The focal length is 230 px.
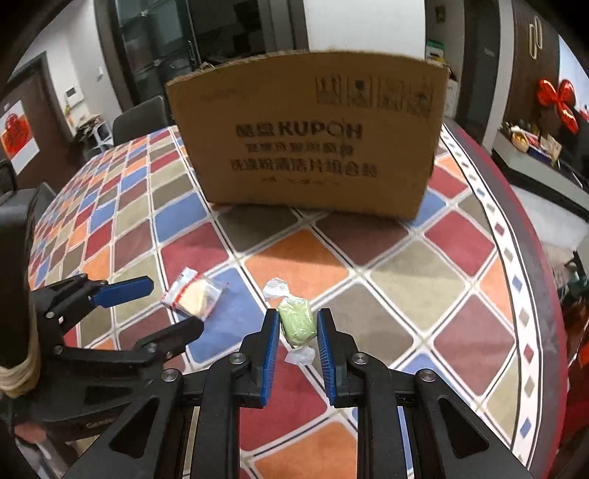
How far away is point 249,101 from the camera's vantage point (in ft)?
0.465

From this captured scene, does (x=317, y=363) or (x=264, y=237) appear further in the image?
(x=264, y=237)

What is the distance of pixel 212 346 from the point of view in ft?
0.507

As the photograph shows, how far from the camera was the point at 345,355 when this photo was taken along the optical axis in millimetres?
79

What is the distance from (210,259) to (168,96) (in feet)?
0.534

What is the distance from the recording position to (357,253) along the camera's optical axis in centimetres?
19.2

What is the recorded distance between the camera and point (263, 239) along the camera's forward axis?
0.213 metres

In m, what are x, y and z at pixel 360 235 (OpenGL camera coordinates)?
(0.058, 0.016, -0.203)

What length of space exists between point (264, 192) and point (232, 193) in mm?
38

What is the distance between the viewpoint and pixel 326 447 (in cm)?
10.5

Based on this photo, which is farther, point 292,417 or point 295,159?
point 295,159

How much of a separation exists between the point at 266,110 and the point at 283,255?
0.122 m

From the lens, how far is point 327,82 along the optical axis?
0.120m

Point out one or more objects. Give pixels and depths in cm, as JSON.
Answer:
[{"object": "green candy", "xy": [296, 322], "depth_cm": 11.4}, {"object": "box", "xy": [306, 136], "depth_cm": 15.9}]

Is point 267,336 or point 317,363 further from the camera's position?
point 317,363

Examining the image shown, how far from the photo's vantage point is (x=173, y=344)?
0.366ft

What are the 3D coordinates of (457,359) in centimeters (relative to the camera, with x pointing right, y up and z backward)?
(11.8, -7.8, -12.5)

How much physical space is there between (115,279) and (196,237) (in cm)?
11.9
